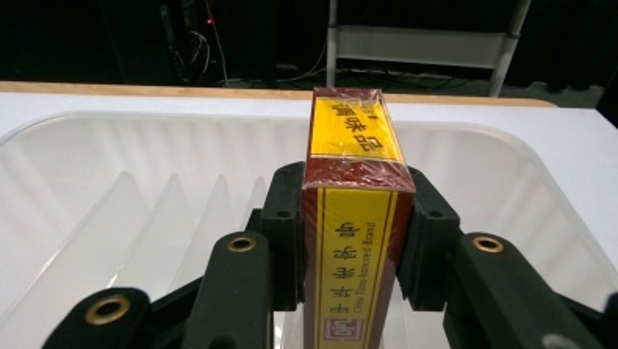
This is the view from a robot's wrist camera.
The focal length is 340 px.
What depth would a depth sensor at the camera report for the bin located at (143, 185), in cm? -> Along the camera's viewing axis, the bin located at (143, 185) is 19.3 cm out.
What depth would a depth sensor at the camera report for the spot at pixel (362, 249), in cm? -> Along the camera's viewing axis, the spot at pixel (362, 249) is 8.4 cm out.
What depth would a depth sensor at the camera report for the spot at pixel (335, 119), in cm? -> Along the camera's viewing axis, the spot at pixel (335, 119) is 10.3 cm out.
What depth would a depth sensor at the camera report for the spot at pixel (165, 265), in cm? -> Along the camera's viewing axis, the spot at pixel (165, 265) is 20.6 cm out.
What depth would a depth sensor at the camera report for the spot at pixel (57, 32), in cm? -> Along the camera's viewing axis, the spot at pixel (57, 32) is 120.4 cm out.
